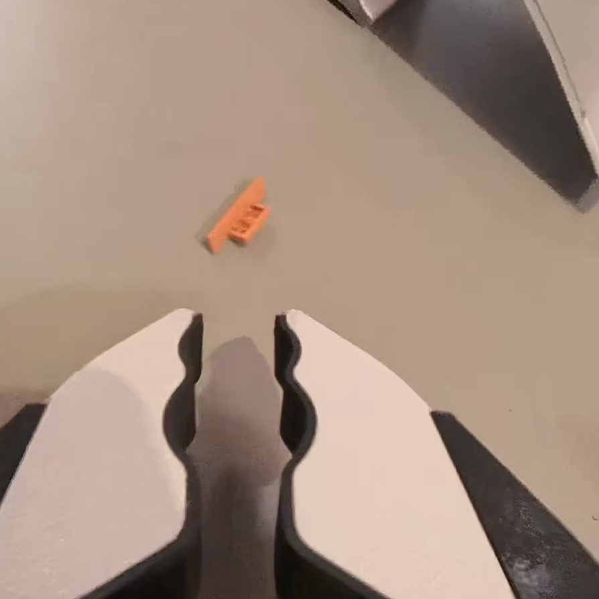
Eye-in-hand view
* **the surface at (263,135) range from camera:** 211 mm.
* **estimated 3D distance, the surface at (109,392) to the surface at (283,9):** 204 mm.
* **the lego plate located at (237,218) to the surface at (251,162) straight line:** 28 mm.
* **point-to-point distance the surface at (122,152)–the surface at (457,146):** 133 mm.
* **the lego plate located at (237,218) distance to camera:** 189 mm.
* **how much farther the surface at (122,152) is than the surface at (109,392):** 99 mm.
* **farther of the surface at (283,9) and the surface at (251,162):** The surface at (283,9).
